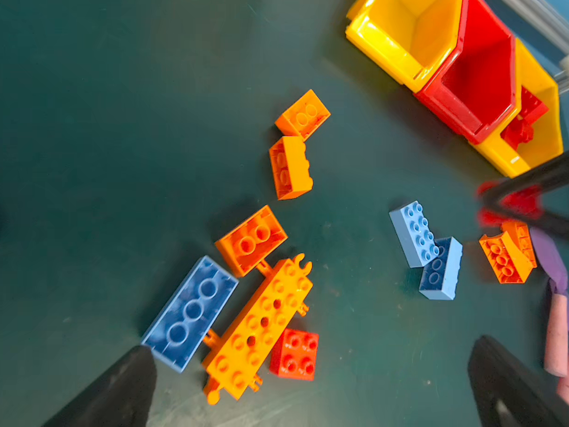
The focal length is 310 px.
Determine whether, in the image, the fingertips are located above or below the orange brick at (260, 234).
below
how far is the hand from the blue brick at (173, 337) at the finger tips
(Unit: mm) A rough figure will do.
152
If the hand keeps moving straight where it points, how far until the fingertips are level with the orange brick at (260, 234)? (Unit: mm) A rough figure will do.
154
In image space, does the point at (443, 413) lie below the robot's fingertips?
yes
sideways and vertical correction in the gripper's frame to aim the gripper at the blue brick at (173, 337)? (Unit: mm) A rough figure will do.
left by 87, down by 95
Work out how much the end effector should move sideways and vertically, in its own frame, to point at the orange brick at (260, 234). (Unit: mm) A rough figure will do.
left by 36, down by 71
